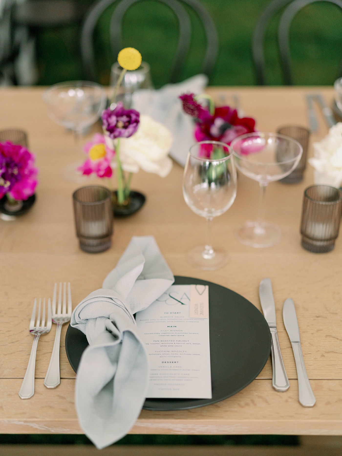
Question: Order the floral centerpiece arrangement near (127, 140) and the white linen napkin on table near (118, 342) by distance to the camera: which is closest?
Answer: Pretty sure it's the white linen napkin on table.

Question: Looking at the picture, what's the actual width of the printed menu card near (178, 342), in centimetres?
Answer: That'd be about 8.9 cm.

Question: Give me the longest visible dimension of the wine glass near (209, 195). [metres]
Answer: That's around 0.201 m.

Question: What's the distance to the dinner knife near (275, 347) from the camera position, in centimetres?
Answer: It's 99.8 cm away.

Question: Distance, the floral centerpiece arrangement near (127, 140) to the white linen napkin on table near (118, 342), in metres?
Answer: Straight line: 0.419 m.

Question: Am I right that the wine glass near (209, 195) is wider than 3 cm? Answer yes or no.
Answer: Yes

